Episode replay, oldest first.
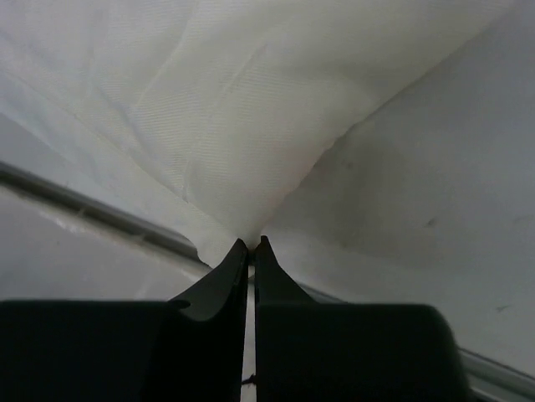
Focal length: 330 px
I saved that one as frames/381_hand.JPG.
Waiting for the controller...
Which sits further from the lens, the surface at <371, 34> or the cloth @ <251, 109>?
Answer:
cloth @ <251, 109>
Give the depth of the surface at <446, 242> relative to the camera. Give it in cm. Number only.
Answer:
16.2
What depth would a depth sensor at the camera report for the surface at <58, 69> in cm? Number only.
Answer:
16.8
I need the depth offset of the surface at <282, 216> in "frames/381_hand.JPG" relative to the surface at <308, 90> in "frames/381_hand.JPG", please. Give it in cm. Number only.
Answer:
5.9
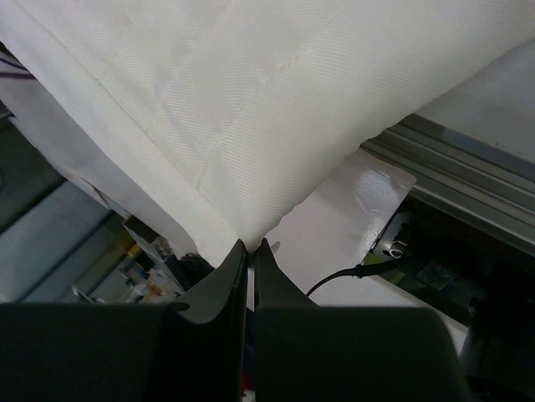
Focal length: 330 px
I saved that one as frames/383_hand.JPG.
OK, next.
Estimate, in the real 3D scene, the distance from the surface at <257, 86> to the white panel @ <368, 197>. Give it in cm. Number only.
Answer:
11.3
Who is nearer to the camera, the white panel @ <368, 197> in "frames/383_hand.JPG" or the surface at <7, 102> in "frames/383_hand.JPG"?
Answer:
white panel @ <368, 197> in "frames/383_hand.JPG"
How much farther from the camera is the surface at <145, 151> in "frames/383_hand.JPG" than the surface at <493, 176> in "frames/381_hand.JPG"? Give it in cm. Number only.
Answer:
2.5
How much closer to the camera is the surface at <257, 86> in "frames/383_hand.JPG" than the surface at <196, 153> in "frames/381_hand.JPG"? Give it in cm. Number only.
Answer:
3.7
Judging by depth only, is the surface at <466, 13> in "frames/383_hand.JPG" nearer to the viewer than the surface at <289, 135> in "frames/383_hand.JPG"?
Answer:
yes
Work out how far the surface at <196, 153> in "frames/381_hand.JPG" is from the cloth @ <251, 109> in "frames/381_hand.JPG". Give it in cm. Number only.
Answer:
3.9
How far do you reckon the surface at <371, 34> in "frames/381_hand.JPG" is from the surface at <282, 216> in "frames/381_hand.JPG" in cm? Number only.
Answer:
10.5
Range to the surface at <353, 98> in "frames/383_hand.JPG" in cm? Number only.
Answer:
11.3
